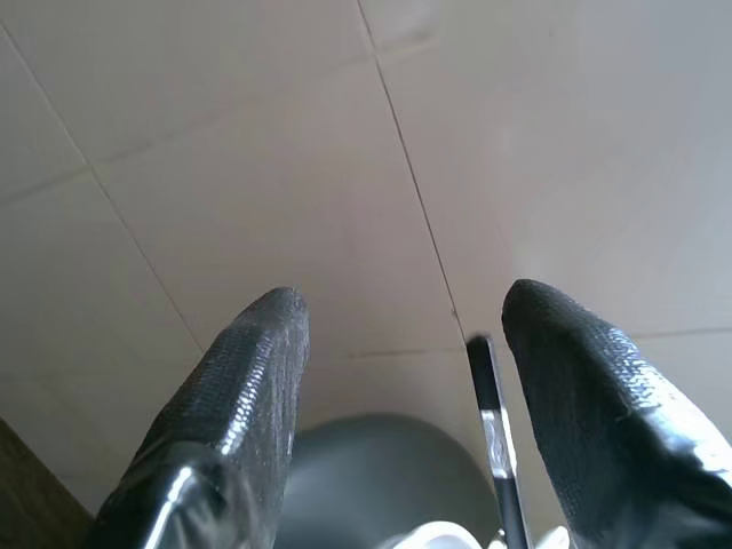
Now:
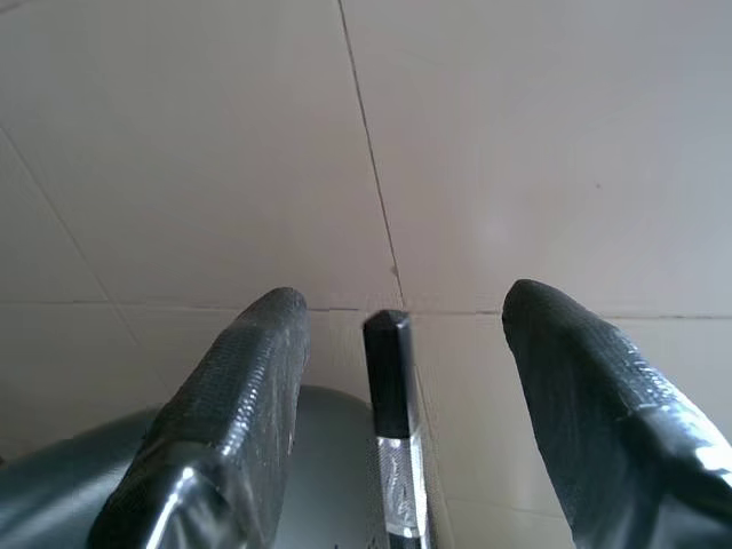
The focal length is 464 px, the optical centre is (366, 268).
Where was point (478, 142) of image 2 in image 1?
[515, 201]
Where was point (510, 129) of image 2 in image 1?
[540, 188]
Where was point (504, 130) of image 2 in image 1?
[535, 190]
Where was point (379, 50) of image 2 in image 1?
[426, 140]
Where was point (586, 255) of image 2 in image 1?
[621, 284]
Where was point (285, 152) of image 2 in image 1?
[355, 225]
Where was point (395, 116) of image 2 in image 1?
[443, 187]
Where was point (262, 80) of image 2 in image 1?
[334, 171]
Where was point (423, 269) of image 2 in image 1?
[479, 310]
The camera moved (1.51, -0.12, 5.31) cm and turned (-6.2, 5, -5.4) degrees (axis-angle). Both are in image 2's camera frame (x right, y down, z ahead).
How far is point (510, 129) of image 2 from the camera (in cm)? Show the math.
In image 1: (540, 188)
Lens distortion: small
Without the rotation = (540, 188) rotated by (6.2, -5, 5.4) degrees = (508, 153)
Shift in y = 153 − 129 = 24 px
Pixels from centre = 153 − 268 = -115 px
Depth = (focal length × move down − pixels from centre × move ahead) / shift = (464 × (-0.12) − (-115) × 5.31) / 24 = (-55.68 − (-610.65)) / 24 = 554.97 / 24 = 23.1 cm
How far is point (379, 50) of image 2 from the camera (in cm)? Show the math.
In image 1: (426, 140)
Lens distortion: small
Without the rotation = (426, 140) rotated by (6.2, -5, 5.4) degrees = (401, 90)
Shift in y = 90 − 50 = 40 px
Pixels from centre = 90 − 268 = -178 px
Depth = (focal length × move down − pixels from centre × move ahead) / shift = (464 × (-0.12) − (-178) × 5.31) / 40 = (-55.68 − (-945.18)) / 40 = 889.5 / 40 = 22.2 cm
